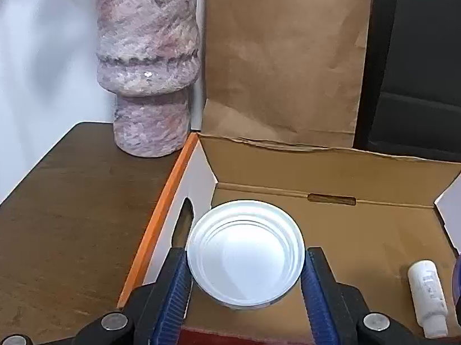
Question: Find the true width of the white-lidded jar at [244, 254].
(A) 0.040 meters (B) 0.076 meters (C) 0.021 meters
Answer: (A)

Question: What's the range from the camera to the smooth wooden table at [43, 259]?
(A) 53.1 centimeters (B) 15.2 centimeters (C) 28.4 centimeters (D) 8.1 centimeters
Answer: (C)

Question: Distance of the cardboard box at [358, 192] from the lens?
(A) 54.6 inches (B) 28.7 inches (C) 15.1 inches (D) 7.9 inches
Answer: (C)

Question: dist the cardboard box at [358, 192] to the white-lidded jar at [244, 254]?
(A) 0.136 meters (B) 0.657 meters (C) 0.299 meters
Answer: (C)

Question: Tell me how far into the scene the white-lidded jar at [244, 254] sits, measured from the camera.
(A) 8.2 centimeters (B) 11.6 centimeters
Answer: (B)

